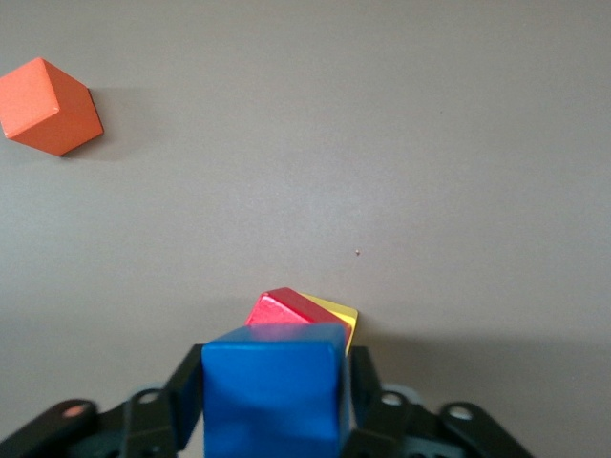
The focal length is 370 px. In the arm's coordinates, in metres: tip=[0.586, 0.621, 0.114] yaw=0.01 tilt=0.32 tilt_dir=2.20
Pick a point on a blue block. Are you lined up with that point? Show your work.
Blue block: pixel (275, 391)
Going straight down, the gripper lands at: (283, 364)
Offset right in the picture: about 0.005 m (measured parallel to the ground, though from here the point appears left of the landing spot)
Offset up in the picture: about -0.003 m
Picture right, in the arm's axes = (cos(yaw), sin(yaw)) = (cos(0.01), sin(0.01)) = (1.000, 0.010)
Picture up, in the arm's axes = (-sin(yaw), cos(yaw)) = (-0.010, 1.000)
Move = offset right * picture right + offset up * picture up = 0.005 * (1.000, 0.010) + (-0.003) * (-0.010, 1.000) = (0.005, -0.003) m
Target = tip + move = (0.586, 0.621) + (0.005, -0.003) = (0.591, 0.618) m
Length of the move = sqrt(0.005^2 + (-0.003)^2) = 0.006 m
Lined up (within 0.02 m)? 0.006 < 0.02, so yes
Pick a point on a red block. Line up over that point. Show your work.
Red block: pixel (283, 309)
Going straight down, the gripper lands at: (283, 364)
Offset right in the picture: about -0.005 m
Offset up in the picture: about 0.023 m
Picture right, in the arm's axes = (cos(yaw), sin(yaw)) = (cos(0.01), sin(0.01)) = (1.000, 0.010)
Picture up, in the arm's axes = (-sin(yaw), cos(yaw)) = (-0.010, 1.000)
Move = offset right * picture right + offset up * picture up = -0.005 * (1.000, 0.010) + 0.023 * (-0.010, 1.000) = (-0.005, 0.023) m
Target = tip + move = (0.586, 0.621) + (-0.005, 0.023) = (0.581, 0.644) m
Length of the move = sqrt((-0.005)^2 + 0.023^2) = 0.024 m
Lined up already (within 0.02 m)? 0.024 >= 0.02, so no
